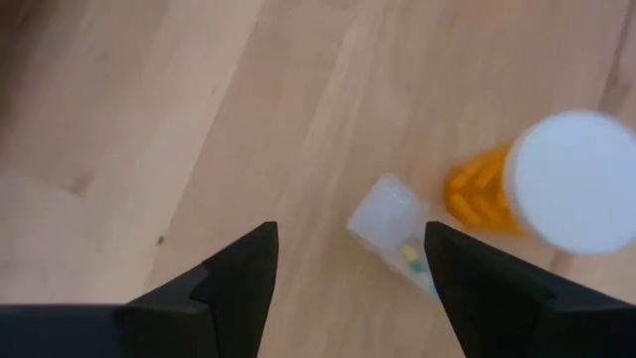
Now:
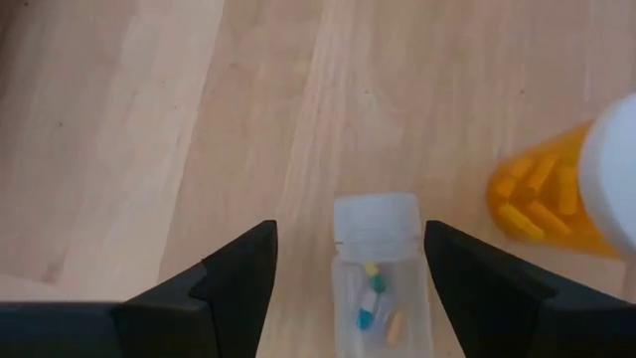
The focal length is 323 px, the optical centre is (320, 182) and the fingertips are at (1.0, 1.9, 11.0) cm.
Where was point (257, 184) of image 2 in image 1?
[280, 145]
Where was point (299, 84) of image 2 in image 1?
[329, 62]
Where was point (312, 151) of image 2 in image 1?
[331, 123]
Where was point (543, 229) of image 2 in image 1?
[480, 216]
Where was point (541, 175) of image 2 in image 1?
[486, 177]
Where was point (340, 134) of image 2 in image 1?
[356, 111]
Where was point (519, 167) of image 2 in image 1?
[471, 167]
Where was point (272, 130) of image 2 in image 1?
[299, 99]
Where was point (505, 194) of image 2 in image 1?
[457, 186]
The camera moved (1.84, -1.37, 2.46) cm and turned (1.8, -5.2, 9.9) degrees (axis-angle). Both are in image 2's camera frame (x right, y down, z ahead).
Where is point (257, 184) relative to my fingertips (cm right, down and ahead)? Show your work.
In image 1: (280, 145)
Lens distortion: small
Without the rotation = (280, 145) rotated by (-1.8, 5.2, -9.9) degrees = (305, 160)
Parallax in x = 305 − 257 = 48 px
Pixels from centre = 305 − 320 = -15 px
Depth = (focal length × move right − pixels from centre × move ahead) ÷ parallax = (323 × 1.84 − (-15) × 2.46) ÷ 48 = (594.32 − (-36.9)) ÷ 48 = 631.22 ÷ 48 = 13.2 cm
Right of the camera = (x − centre x) × depth ÷ focal length = (257 − 320) × 13.2 ÷ 323 = -2.6 cm
Down from the camera = (y − centre y) × depth ÷ focal length = (184 − 182) × 13.2 ÷ 323 = 0.1 cm
Offset = (right, down, depth) − fingertips = (-2.6, 0.1, 13.2) − (1.0, 1.9, 11.0) = (-3.6, -1.8, 2.2) cm
Between the fingers? no
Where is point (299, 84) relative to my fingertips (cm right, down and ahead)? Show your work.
In image 1: (329, 62)
Lens distortion: small
Without the rotation = (329, 62) rotated by (-1.8, 5.2, -9.9) degrees = (338, 71)
Parallax in x = 338 − 299 = 39 px
Pixels from centre = 338 − 320 = 18 px
Depth = (focal length × move right − pixels from centre × move ahead) ÷ parallax = (323 × 1.84 − 18 × 2.46) ÷ 39 = (594.32 − 44.28) ÷ 39 = 550.04 ÷ 39 = 14.1 cm
Right of the camera = (x − centre x) × depth ÷ focal length = (299 − 320) × 14.1 ÷ 323 = -0.9 cm
Down from the camera = (y − centre y) × depth ÷ focal length = (84 − 182) × 14.1 ÷ 323 = -4.3 cm
Offset = (right, down, depth) − fingertips = (-0.9, -4.3, 14.1) − (1.0, 1.9, 11.0) = (-1.9, -6.2, 3.1) cm
Between the fingers? no
